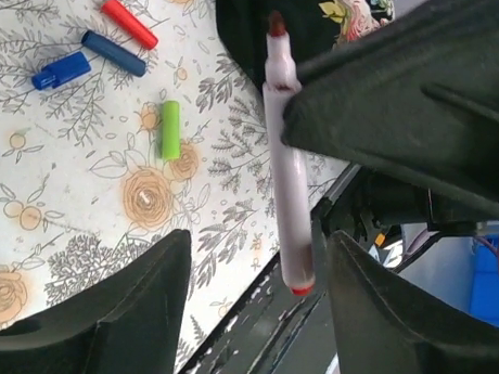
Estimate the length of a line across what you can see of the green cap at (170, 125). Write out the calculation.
Real size ≈ 4.2 cm
Edges: (170, 100), (170, 160)
Size in pixels = 160 - 100 = 60 px
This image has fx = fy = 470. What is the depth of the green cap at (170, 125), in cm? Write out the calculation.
Distance = focal length * real size / size in pixels = 470 * 4.2 / 60 = 32.9 cm
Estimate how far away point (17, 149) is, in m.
0.249
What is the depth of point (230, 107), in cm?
37.9
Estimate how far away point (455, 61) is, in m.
0.111
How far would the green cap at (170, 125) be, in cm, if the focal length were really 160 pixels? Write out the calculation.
Distance = focal length * real size / size in pixels = 160 * 4.2 / 60 = 11.2 cm
